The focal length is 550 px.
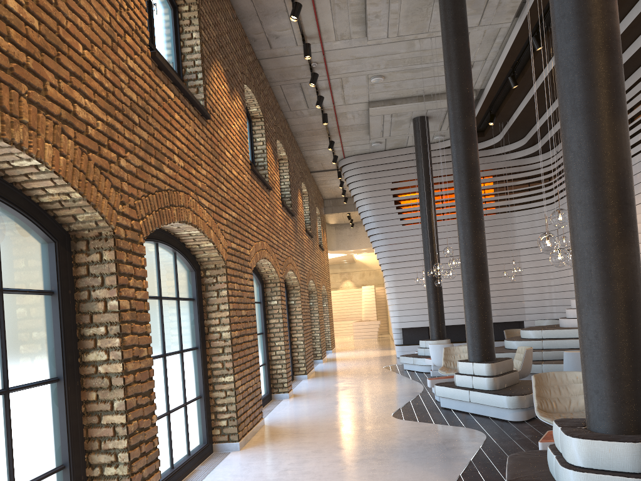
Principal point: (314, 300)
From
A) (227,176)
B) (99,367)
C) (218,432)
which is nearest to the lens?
(99,367)

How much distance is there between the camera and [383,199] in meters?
16.4

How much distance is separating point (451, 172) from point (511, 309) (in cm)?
424

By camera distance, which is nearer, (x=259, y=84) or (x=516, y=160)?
(x=259, y=84)

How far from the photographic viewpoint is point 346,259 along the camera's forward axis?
3441 cm

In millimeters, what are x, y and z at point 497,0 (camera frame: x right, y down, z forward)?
(2754, -4480, 8266)

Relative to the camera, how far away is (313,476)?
5.27m

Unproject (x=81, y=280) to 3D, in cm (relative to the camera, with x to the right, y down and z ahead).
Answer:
(-159, -14, 378)

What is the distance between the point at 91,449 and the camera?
148 inches

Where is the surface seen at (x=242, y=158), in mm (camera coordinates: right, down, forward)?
(-1031, -2037, 7952)

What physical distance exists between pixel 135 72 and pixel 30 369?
2450 mm

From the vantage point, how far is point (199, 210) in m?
5.70

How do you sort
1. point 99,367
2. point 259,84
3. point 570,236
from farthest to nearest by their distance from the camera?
point 259,84, point 99,367, point 570,236

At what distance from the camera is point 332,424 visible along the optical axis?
7.61 metres

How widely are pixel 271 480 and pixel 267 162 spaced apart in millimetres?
6386

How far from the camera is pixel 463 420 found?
7.29 metres

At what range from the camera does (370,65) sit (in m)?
10.4

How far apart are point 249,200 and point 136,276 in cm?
436

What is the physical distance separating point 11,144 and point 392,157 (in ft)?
46.9

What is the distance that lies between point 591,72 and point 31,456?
13.3ft

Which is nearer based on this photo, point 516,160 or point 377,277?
point 516,160

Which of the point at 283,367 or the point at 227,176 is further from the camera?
the point at 283,367

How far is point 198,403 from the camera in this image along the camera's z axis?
636cm
